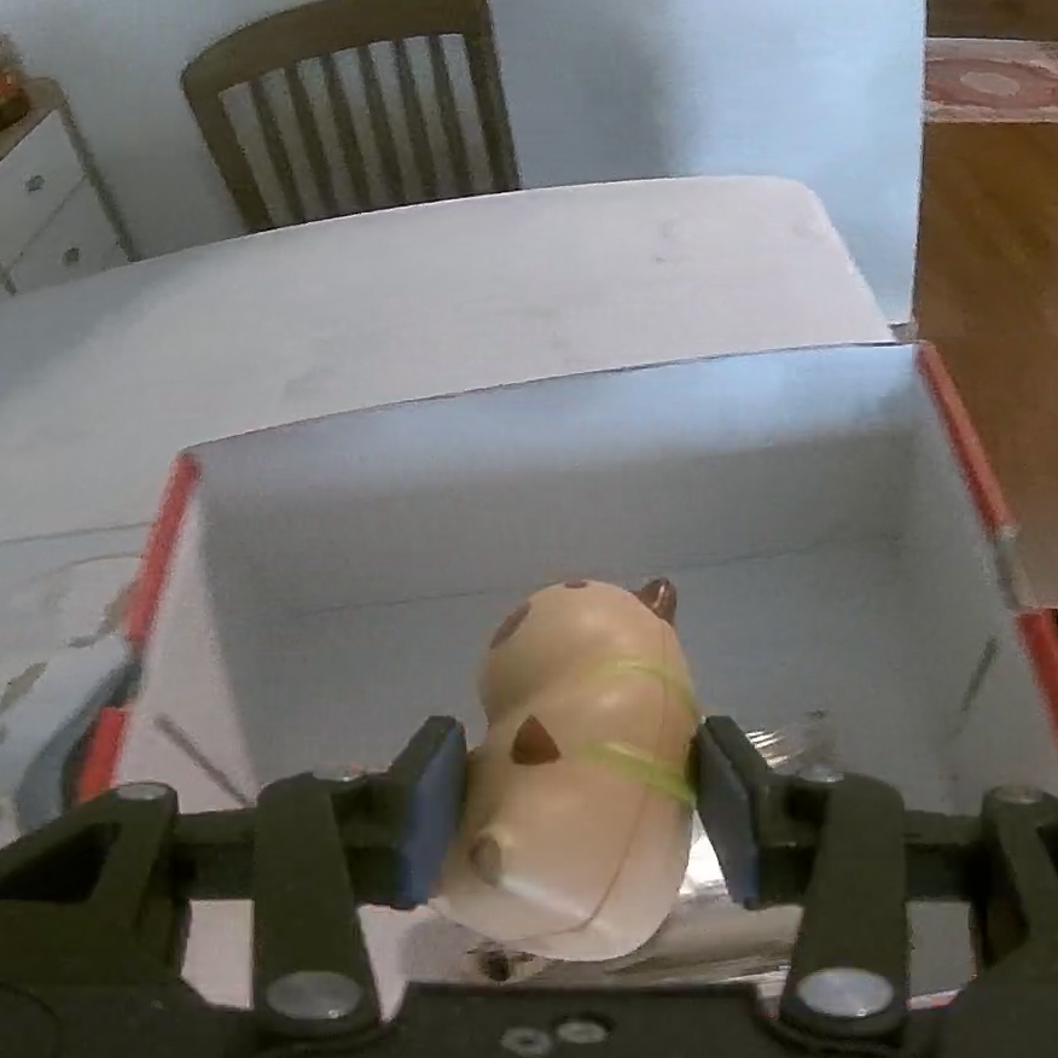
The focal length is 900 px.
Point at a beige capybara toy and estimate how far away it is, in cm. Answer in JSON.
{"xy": [580, 765], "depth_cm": 12.5}
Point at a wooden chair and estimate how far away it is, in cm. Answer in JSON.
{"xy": [356, 100], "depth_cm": 116.2}
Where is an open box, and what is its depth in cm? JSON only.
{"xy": [580, 475], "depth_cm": 33.5}
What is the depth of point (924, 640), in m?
0.331
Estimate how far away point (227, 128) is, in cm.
112.3
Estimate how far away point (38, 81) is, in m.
1.084
